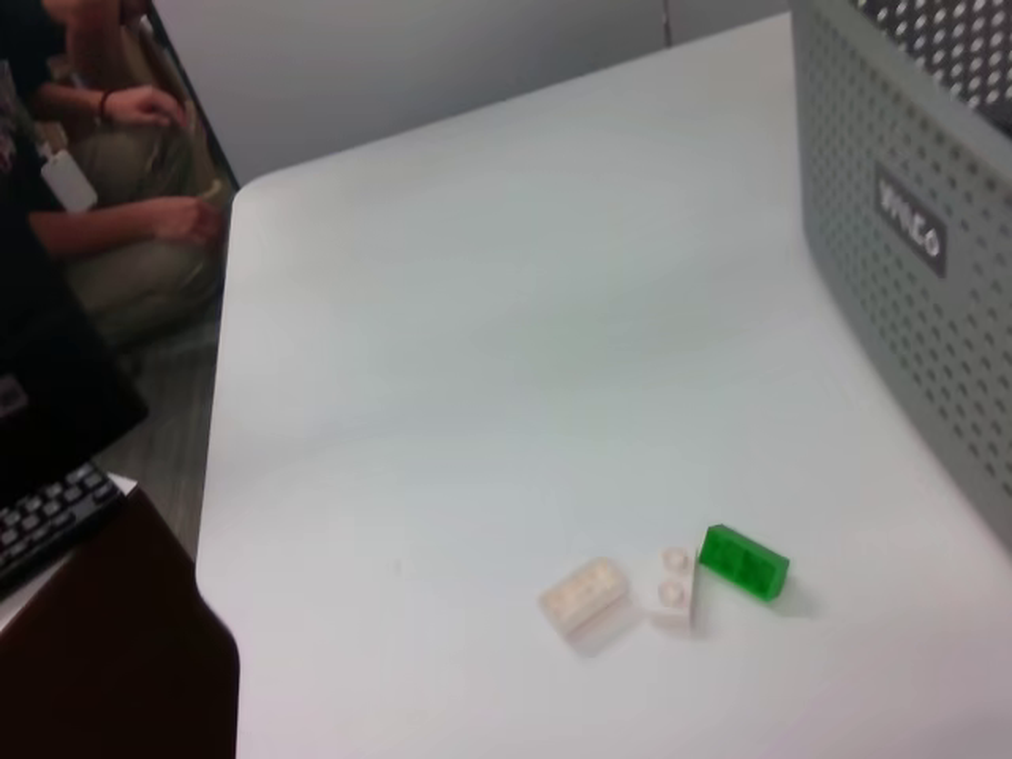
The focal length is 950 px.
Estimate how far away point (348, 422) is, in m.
0.490
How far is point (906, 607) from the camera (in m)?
0.346
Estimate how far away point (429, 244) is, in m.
0.593
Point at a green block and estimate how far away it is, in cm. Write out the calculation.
Location: (736, 557)
Endpoints: (704, 541), (783, 584)
Apparent size = √((783 − 704)² + (584 − 541)²) = 90 px
True size ≈ 3.4 cm
Distance from the camera = focal length × true size / apparent size = 950 × 3.4 / 90 = 35.9 cm
